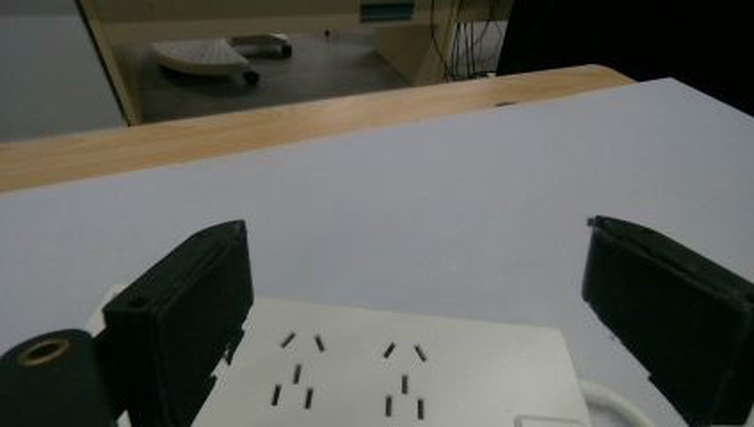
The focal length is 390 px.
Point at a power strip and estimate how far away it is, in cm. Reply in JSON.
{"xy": [336, 365], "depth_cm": 16.0}
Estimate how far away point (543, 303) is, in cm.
22.4
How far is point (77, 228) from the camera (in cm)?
22.9
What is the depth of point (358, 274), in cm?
22.6
